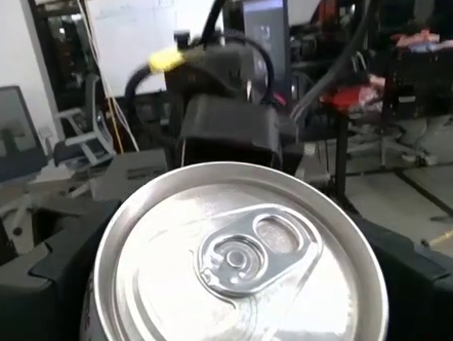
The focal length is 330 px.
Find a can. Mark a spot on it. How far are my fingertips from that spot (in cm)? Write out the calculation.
Where the fingertips would meet: at (225, 212), depth ≈ 10.9 cm
Can: at (235, 259), depth ≈ 8.6 cm
Ahead = object depth − fingertip depth = 8.6 − 10.9 = -2.3 cm
Right of the fingertips ≈ 0.0 cm
Down from the fingertips ≈ 0.8 cm
Straight-line distance = √(ahead² + right² + down²) = √((-2.3)² + 0.0² + 0.8²) = 2.4 cm
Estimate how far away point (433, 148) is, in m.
3.102
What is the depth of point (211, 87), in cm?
21.6
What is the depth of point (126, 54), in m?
3.029
